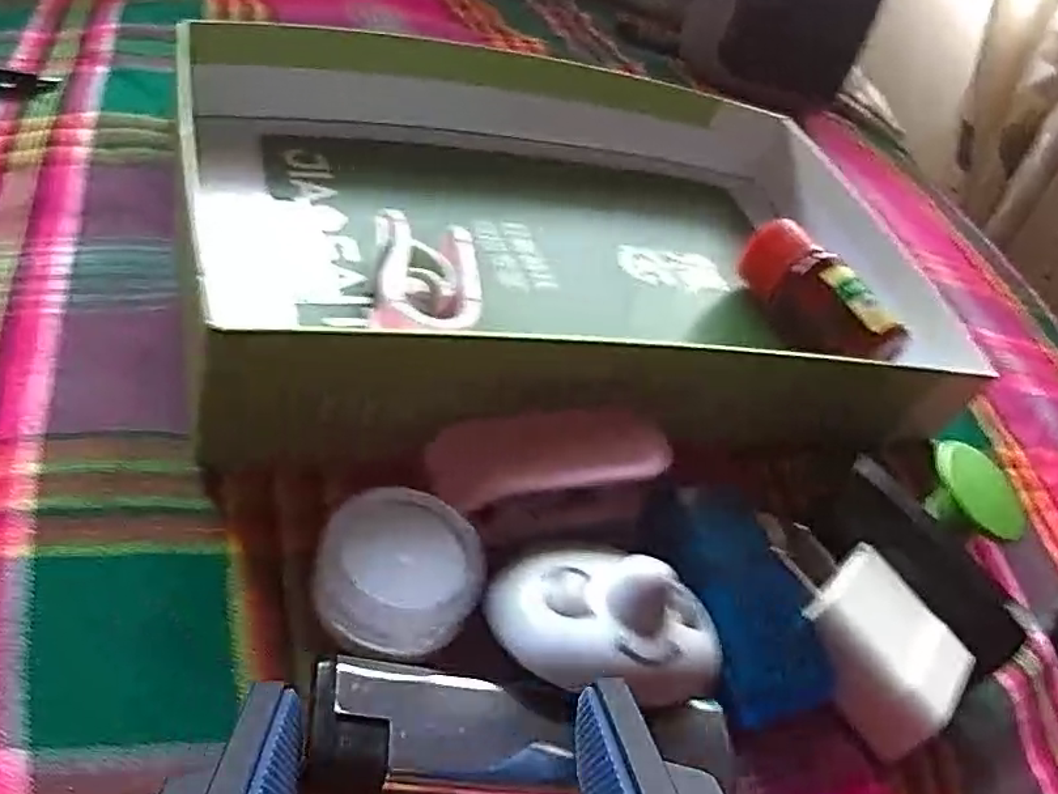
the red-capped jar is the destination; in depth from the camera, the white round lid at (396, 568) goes farther
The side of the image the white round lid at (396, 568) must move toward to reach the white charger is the right.
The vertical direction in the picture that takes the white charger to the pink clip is up.
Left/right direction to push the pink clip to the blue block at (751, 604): right.
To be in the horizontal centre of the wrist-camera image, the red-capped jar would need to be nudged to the left.
